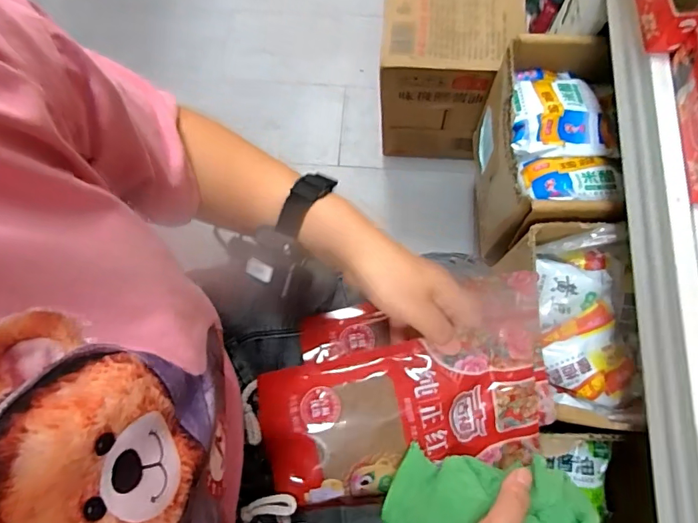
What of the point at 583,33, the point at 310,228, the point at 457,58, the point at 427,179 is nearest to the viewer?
the point at 310,228

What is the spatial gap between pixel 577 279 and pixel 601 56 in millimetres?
304

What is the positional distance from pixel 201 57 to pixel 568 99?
2.950 feet

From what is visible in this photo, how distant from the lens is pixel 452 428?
0.39m

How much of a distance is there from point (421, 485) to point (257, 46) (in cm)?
110.0

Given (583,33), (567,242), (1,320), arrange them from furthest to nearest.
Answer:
(583,33) → (567,242) → (1,320)

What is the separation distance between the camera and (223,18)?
3.869 feet

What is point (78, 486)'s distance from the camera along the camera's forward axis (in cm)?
19.5

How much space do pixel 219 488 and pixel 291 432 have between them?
4.05 inches

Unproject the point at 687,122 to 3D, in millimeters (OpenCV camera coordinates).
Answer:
(298, -122, 398)

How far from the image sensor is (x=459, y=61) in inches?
29.45

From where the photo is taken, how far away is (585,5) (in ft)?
1.90

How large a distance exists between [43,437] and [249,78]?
109.3 cm

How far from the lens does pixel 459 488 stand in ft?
1.17

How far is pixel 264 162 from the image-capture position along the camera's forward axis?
0.38 meters

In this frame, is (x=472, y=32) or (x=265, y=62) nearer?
(x=472, y=32)

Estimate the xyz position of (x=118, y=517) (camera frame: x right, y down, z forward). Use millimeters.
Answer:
(-99, 110, 203)

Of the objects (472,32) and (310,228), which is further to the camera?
(472,32)

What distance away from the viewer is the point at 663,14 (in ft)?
1.31

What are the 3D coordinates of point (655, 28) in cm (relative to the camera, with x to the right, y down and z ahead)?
(27.9, -21.2, 41.3)

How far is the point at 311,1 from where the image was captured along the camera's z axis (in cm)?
119.3

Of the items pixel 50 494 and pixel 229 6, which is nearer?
pixel 50 494

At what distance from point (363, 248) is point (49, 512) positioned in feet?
0.79
